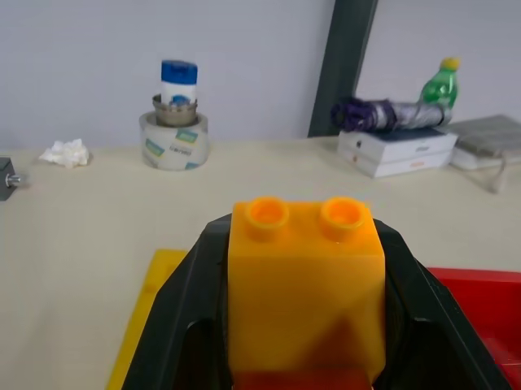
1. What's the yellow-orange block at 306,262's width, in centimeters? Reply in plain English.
For the yellow-orange block at 306,262, the width is 3.2 cm.
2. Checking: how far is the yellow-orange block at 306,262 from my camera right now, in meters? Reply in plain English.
The distance between the lens and the yellow-orange block at 306,262 is 0.065 m.
